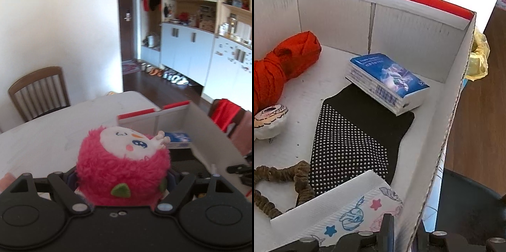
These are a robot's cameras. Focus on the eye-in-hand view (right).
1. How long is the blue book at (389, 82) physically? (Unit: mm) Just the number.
83
